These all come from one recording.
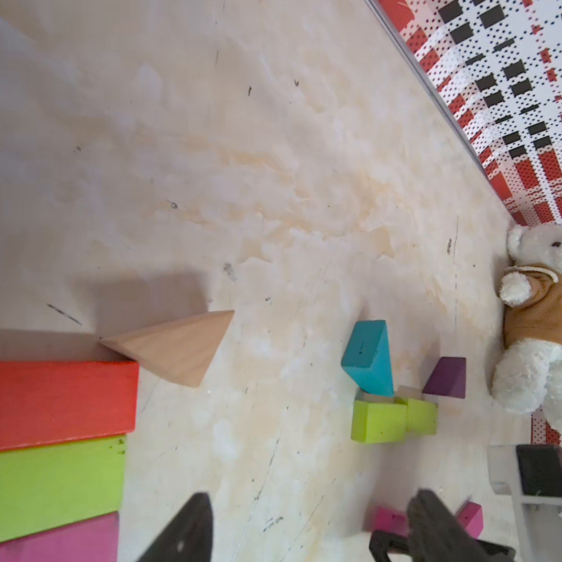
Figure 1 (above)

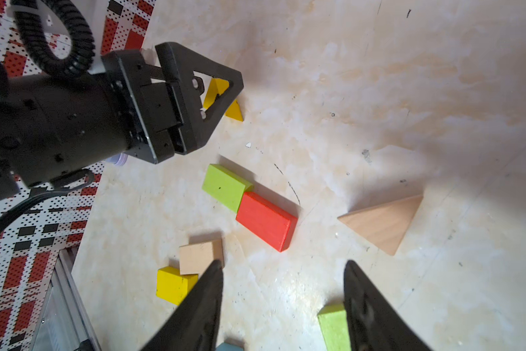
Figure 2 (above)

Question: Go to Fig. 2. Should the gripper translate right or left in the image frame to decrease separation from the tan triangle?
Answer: right

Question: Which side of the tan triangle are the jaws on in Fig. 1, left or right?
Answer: right

